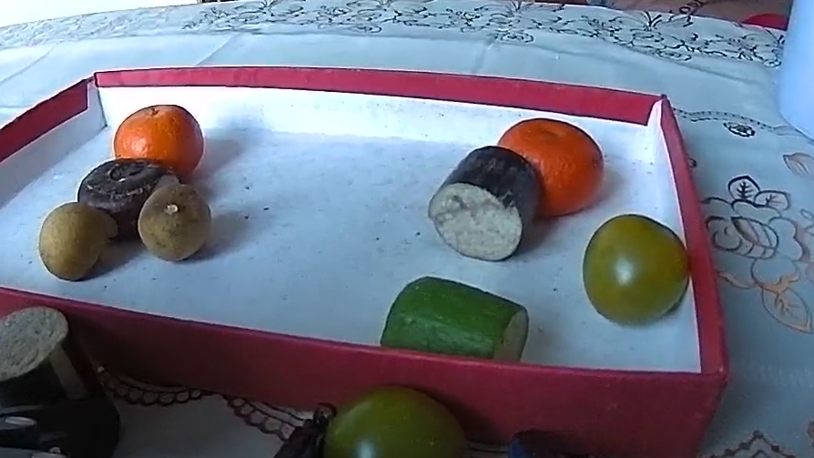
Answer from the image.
(1) Would the green tomato @ (393,449) take up less of the picture if it were relocated to the dark cut cylinder @ (484,206)'s position?
Solution: yes
(2) If y coordinates were measured upward from the bottom edge of the photo, which of the green tomato @ (393,449) or the dark cut cylinder @ (484,206) would have the larger y?
Solution: the dark cut cylinder
(3) Suppose a leash fixed at the camera lets a toy go as far as the green tomato @ (393,449) at most. Could the toy get to the dark cut cylinder @ (484,206)?
Solution: no
